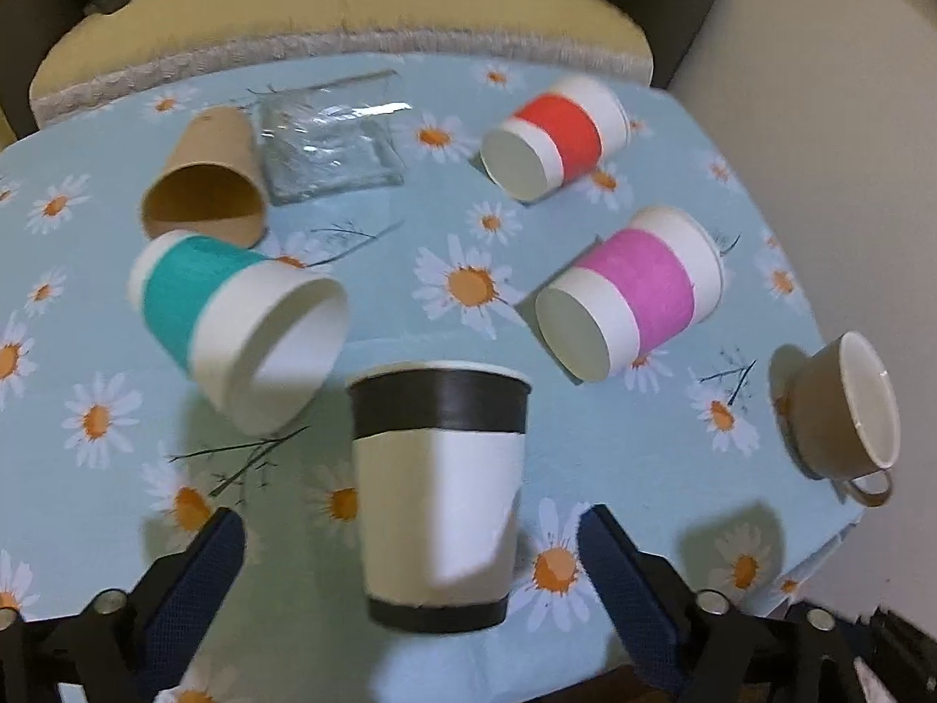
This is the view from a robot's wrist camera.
Operator: Horizontally, relative to the black-banded paper cup @ (439,431), is the brown cup @ (209,190) left or right in the picture?
Robot: Left
Operator: To reach the black-banded paper cup @ (439,431), does the teal-banded cup @ (257,329) need to go left or right, judging by the image?
Robot: Right
Operator: Please state whether the brown cup @ (209,190) is down or up from the teal-banded cup @ (257,329) in the image frame.
Robot: Up
Operator: The brown cup @ (209,190) is staying where it is; to get the black-banded paper cup @ (439,431) there, must it go farther from the camera or closer to it?
Robot: Farther
Operator: Take the black-banded paper cup @ (439,431) as the reference point: in the frame, is the brown cup @ (209,190) up or down from it?
Robot: Up
Operator: With the gripper camera view in mind, would the black-banded paper cup @ (439,431) be wider than 4 cm? Return a boolean.
Robot: True
